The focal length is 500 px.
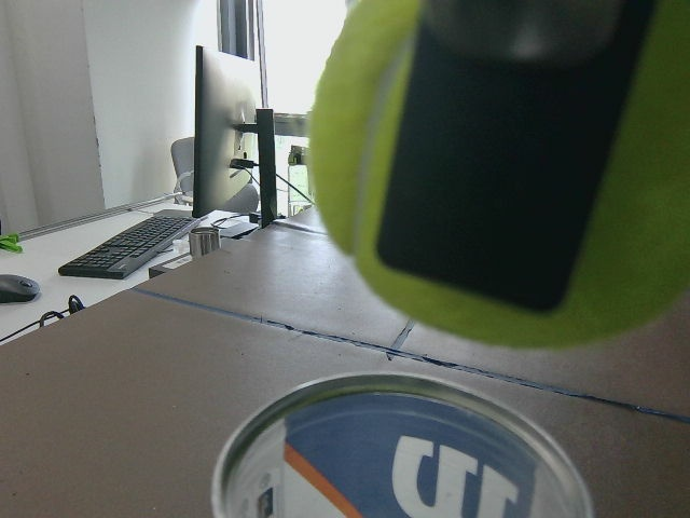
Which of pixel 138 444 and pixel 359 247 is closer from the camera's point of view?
pixel 359 247

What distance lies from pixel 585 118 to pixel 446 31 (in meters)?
0.03

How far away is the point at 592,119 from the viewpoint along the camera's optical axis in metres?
0.08

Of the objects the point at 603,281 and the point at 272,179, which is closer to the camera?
the point at 603,281

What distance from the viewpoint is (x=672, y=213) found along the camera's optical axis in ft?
0.28

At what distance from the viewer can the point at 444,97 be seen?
3.40 inches

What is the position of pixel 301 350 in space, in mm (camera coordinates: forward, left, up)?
(578, 51, -102)

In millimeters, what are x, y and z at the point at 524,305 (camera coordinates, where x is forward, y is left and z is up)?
(98, -35, -9)

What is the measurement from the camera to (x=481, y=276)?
9.7 cm

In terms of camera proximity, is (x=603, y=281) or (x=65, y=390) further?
(x=65, y=390)

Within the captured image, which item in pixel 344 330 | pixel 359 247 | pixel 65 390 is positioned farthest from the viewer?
pixel 344 330

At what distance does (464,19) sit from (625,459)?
0.45m

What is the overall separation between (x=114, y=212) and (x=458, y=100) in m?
1.63

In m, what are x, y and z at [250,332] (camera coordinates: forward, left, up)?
(0.614, 0.116, -0.087)

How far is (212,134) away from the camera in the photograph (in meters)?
1.02

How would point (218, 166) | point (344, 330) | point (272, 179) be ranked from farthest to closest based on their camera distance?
point (272, 179), point (218, 166), point (344, 330)

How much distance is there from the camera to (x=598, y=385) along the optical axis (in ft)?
1.74

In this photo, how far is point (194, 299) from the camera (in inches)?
27.69

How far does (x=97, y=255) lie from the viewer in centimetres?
111.3

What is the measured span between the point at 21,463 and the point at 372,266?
0.42 metres

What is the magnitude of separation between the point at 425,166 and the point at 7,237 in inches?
54.66

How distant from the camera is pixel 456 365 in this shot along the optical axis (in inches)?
22.02

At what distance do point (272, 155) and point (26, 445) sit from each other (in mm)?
891
